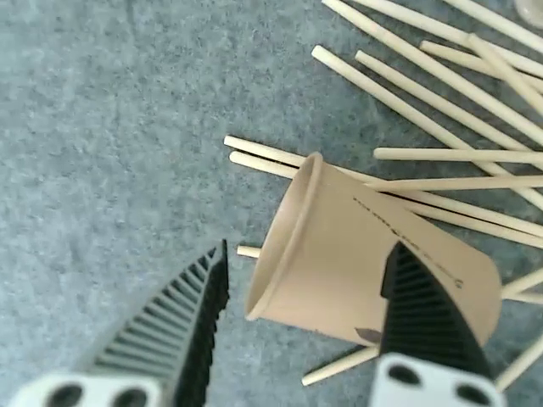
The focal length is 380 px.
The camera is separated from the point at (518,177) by 7in.
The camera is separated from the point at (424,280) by 4in.
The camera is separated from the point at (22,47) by 7in.
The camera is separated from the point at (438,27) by 7in.
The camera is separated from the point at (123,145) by 7in.
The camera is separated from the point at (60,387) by 3in.
